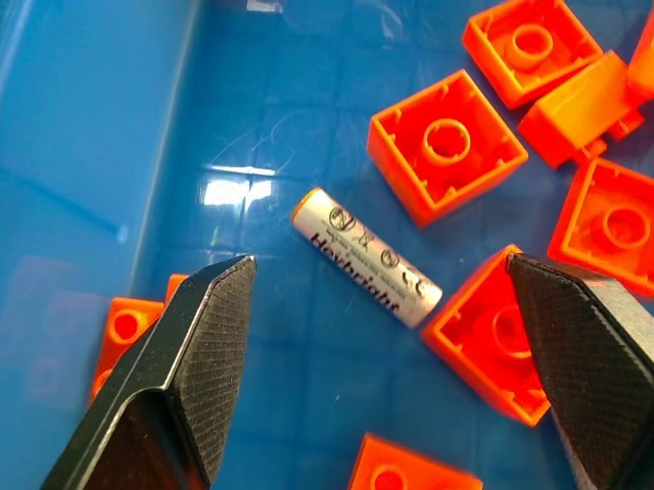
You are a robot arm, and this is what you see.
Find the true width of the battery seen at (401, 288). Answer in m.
0.015
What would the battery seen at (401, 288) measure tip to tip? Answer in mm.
51
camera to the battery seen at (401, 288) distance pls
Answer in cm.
12.2
